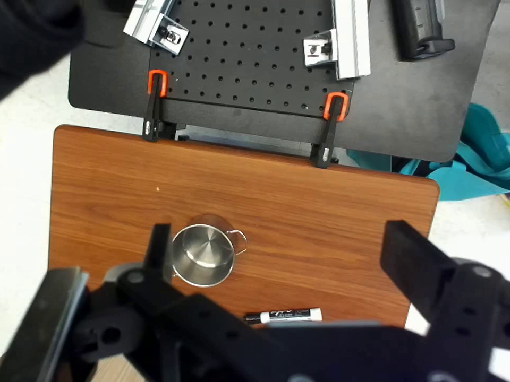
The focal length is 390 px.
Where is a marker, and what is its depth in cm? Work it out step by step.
Position in the image: (295, 314)
Opposite edges: (244, 317), (321, 314)
Size in the image = √((321 − 244)² + (317 − 314)²) = 77 px
Actual size ≈ 12.3 cm
Depth = focal length × actual size ÷ size in the image = 390 × 12.3 ÷ 77 = 62.3 cm
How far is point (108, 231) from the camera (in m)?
0.663
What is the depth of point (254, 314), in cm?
63.5
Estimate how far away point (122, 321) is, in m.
0.111
